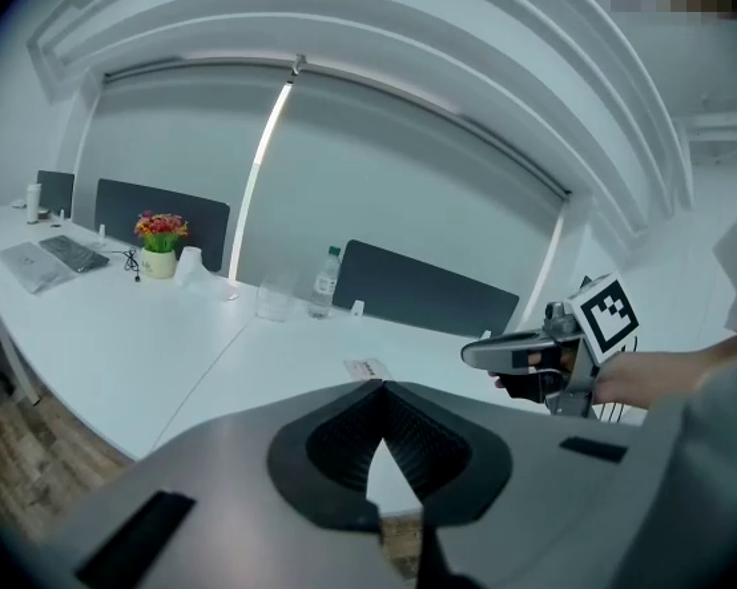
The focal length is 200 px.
farther object (the spot at (x=402, y=341) | the spot at (x=245, y=386))	The spot at (x=402, y=341).
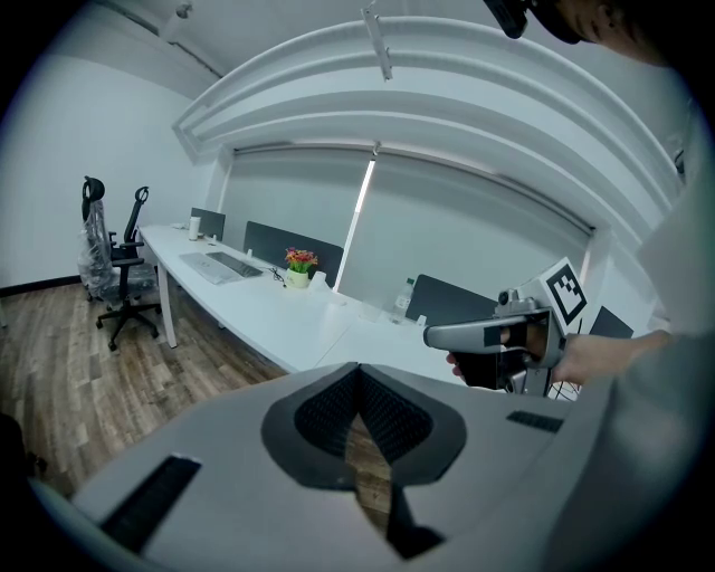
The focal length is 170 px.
farther object (the spot at (x=378, y=351) | the spot at (x=384, y=268))	The spot at (x=384, y=268).
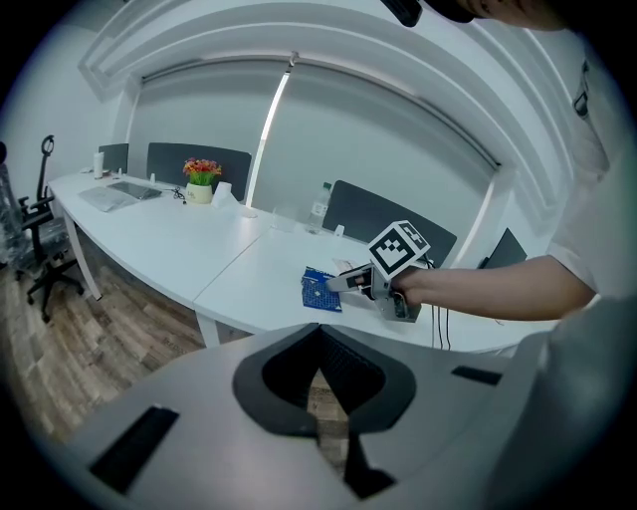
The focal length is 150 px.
farther object (the spot at (x=302, y=286) | the spot at (x=298, y=142))	The spot at (x=298, y=142).
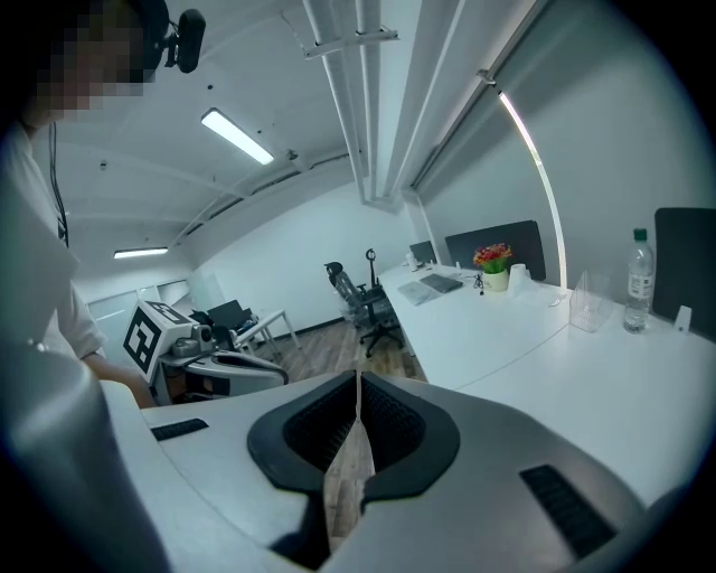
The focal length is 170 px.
farther object (the spot at (x=402, y=176) | the spot at (x=303, y=321))	The spot at (x=303, y=321).
